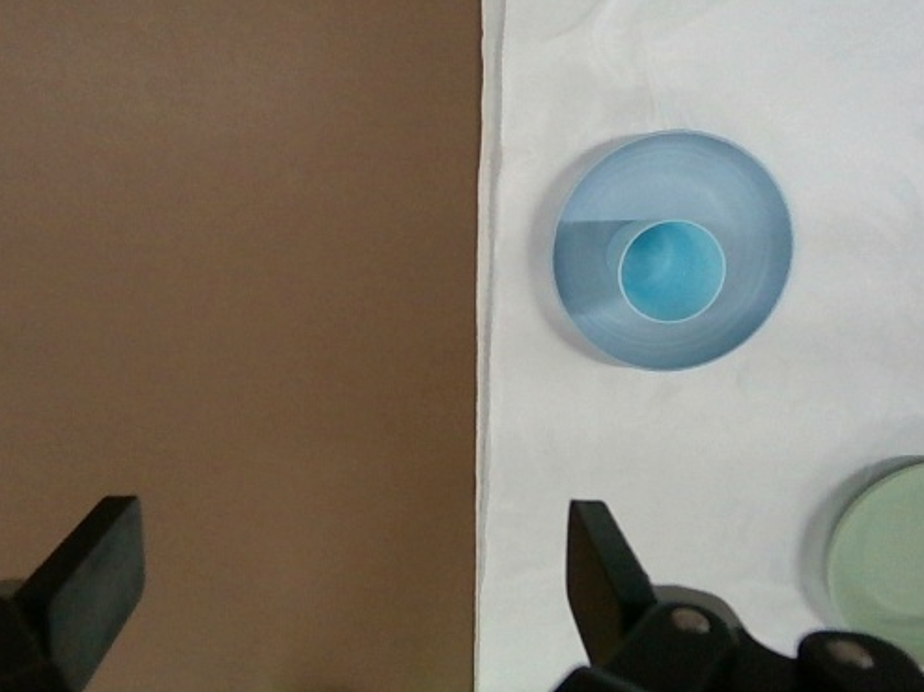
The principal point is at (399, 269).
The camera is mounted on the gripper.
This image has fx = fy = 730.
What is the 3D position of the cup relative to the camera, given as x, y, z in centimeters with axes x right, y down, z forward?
22.8, 0.3, 60.3
